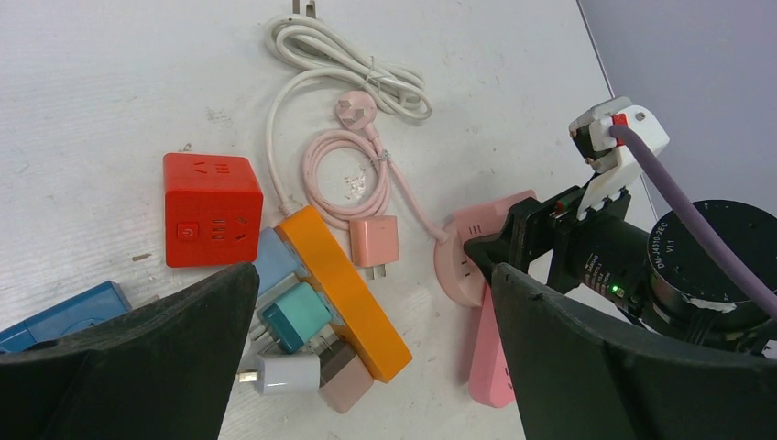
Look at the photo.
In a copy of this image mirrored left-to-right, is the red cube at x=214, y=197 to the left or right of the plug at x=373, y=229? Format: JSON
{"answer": "right"}
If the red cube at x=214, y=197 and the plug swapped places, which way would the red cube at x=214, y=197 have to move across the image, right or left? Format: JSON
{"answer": "right"}
